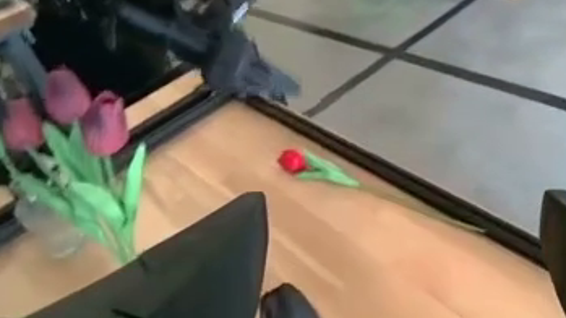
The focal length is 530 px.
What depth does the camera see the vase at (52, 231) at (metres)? 0.748
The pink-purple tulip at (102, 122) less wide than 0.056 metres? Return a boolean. true
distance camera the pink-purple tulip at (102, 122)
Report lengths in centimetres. 37.0
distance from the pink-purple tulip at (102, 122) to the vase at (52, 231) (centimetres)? 47.8
